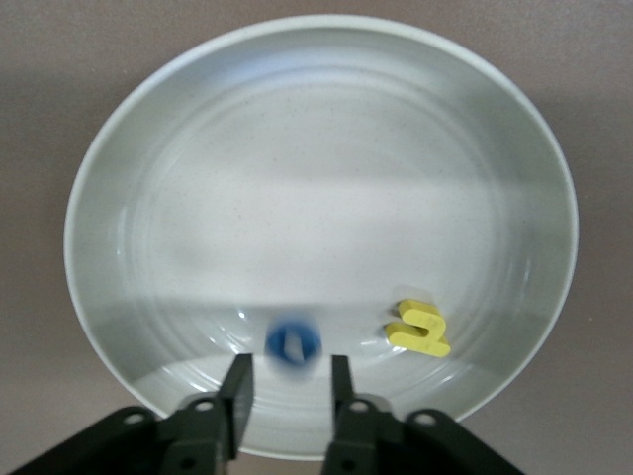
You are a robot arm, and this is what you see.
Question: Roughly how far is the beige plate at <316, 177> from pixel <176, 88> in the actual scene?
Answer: In the real scene, the beige plate at <316, 177> and pixel <176, 88> are separated by 6.0 centimetres, point to point.

